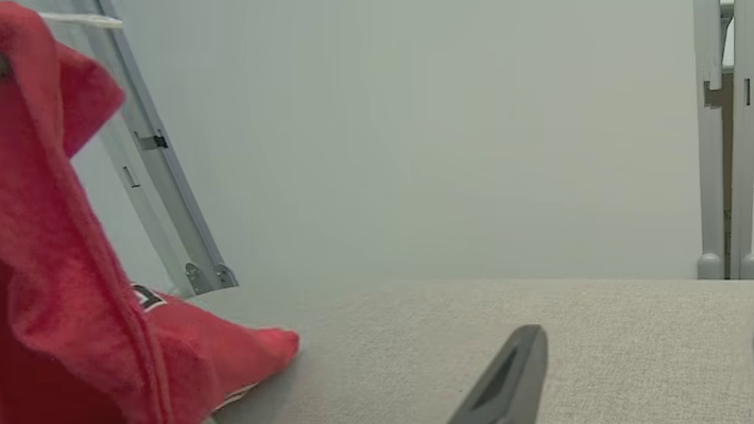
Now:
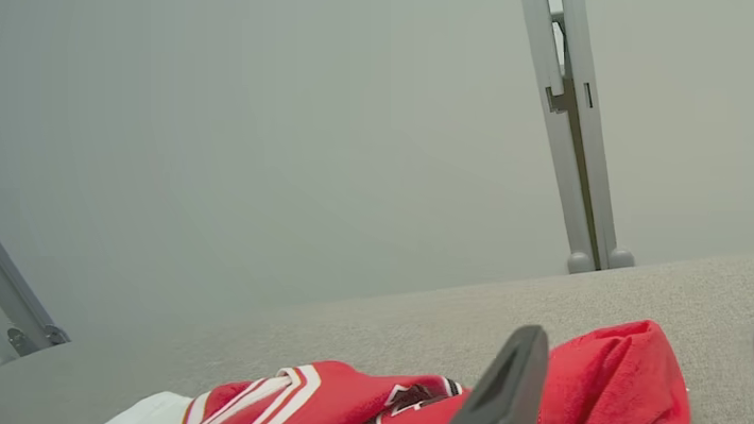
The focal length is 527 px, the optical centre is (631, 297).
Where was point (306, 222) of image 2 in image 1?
[453, 196]
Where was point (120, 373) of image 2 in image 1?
[292, 324]
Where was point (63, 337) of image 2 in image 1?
[231, 277]
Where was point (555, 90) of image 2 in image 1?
[713, 85]
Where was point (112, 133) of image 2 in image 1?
[294, 97]
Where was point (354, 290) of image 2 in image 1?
[487, 266]
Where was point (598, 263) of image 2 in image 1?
[728, 267]
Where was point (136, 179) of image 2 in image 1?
[310, 141]
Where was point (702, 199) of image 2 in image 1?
out of view
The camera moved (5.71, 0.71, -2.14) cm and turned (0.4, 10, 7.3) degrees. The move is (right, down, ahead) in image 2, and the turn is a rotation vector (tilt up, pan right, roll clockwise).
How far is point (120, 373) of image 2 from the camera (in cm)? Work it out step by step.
Same point in image 1: (292, 324)
Lens distortion: too large to triangulate
Estimated depth ≈ 43.0 cm
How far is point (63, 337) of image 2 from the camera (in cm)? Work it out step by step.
Same point in image 1: (231, 277)
Lens distortion: too large to triangulate
Estimated depth ≈ 92.0 cm
